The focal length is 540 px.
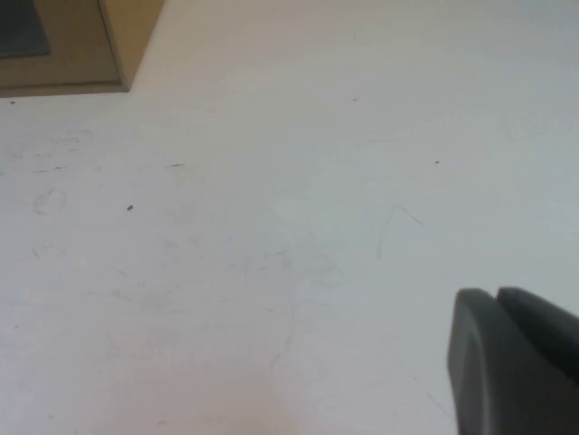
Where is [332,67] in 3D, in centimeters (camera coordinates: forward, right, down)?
(43.9, 4.0, -12.5)

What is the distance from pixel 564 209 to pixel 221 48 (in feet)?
1.003

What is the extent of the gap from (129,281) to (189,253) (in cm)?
3.5

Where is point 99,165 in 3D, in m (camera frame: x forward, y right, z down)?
(0.366, -0.121, -0.039)

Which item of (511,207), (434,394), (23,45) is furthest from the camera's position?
(23,45)

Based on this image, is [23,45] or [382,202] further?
[23,45]

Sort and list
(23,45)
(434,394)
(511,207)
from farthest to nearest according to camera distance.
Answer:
(23,45) > (511,207) > (434,394)

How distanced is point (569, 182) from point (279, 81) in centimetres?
21.9

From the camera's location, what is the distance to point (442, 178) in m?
0.332

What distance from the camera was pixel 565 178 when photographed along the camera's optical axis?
0.326 meters

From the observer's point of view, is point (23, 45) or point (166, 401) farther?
point (23, 45)

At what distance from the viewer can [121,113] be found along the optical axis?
0.411m

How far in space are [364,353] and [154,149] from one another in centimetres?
20.9

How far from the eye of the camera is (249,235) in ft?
1.012

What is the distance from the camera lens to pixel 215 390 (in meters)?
0.241

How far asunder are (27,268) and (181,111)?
6.44 inches

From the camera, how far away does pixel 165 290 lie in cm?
28.4

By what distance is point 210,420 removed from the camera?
0.231 m

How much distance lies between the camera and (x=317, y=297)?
274 millimetres

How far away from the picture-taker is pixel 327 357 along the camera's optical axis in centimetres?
24.9

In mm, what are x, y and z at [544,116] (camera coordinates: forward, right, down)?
(372, 177, -72)

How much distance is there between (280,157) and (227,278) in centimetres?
10.6

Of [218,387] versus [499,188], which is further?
[499,188]
